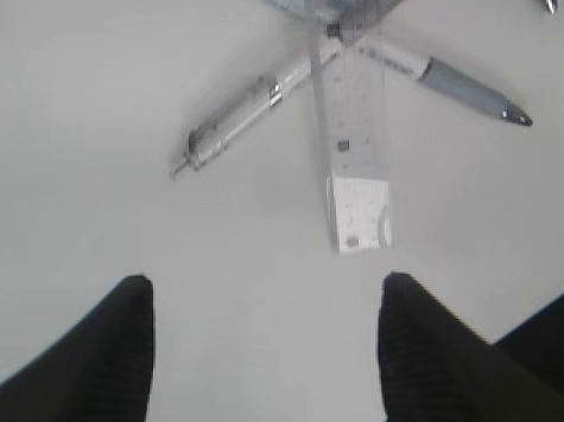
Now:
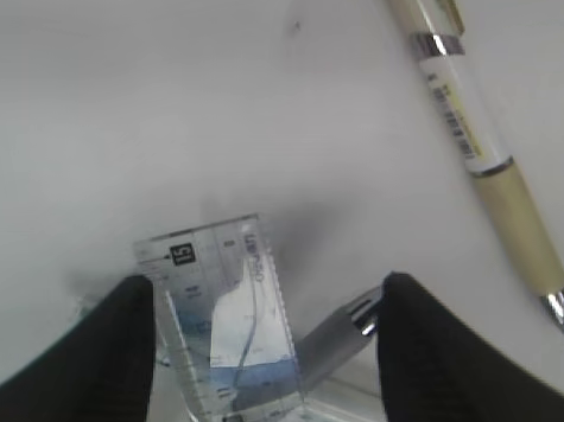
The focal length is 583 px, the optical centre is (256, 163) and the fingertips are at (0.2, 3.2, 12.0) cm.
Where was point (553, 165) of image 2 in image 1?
out of view
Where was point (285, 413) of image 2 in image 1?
[365, 29]
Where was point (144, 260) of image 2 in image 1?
out of view
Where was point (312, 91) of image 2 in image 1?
out of view
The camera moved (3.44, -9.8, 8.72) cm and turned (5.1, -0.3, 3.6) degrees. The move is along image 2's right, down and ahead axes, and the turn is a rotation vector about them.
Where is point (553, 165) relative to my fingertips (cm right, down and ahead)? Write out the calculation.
Match in image 1: out of view, so can't triangulate
Depth ≈ 16.2 cm
Right of the camera = (x - centre x) × depth / focal length = (553 - 256) × 16.2 / 583 = 8.3 cm
Down from the camera = (y - centre y) × depth / focal length = (165 - 163) × 16.2 / 583 = 0.1 cm
Offset = (right, down, depth) - fingertips = (8.3, 0.1, 16.2) - (0.2, 3.2, 12.0) = (8.1, -3.1, 4.2) cm
Would the fingertips close on that exact spot? no
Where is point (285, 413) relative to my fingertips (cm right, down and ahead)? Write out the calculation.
Match in image 1: (365, 29)
Lens distortion: small
With the camera's turn undone = (365, 29) rotated by (-5.1, 0.3, -3.6) degrees = (359, 76)
Disparity in y = 76 - 413 = -337 px
Pixels from centre = 76 - 163 = -87 px
Depth = (focal length × move down - pixels from centre × move ahead) / disparity = (583 × (-9.8) - (-87) × 8.72) / (-337) = (-5713.4 - (-758.64)) / (-337) = -4954.76 / (-337) = 14.7 cm
Right of the camera = (x - centre x) × depth / focal length = (285 - 256) × 14.7 / 583 = 0.7 cm
Down from the camera = (y - centre y) × depth / focal length = (413 - 163) × 14.7 / 583 = 6.3 cm
Offset = (right, down, depth) - fingertips = (0.7, 6.3, 14.7) - (0.2, 3.2, 12.0) = (0.5, 3.1, 2.7) cm
Would the fingertips close on that exact spot? no
